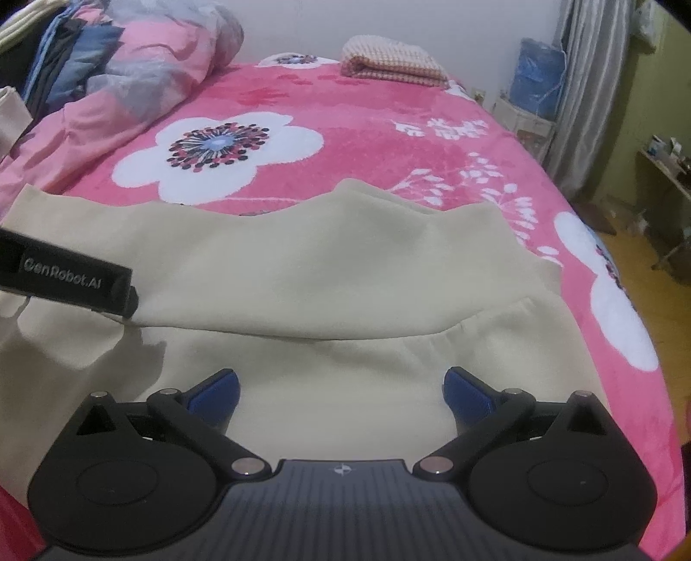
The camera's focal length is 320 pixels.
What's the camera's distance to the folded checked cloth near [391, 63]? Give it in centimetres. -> approximately 55.8 cm
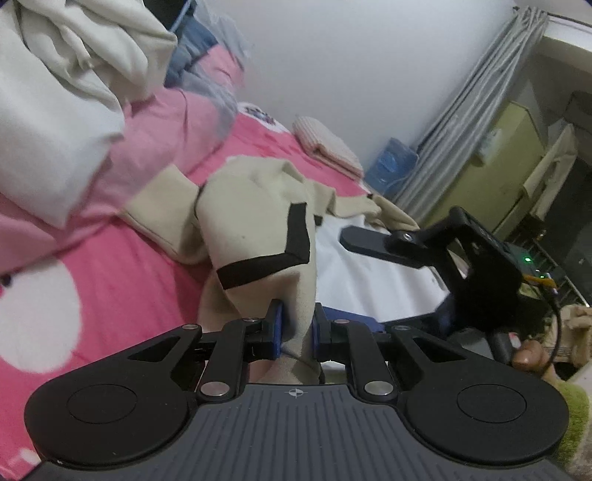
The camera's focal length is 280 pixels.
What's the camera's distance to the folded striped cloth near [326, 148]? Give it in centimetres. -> approximately 84.4 cm
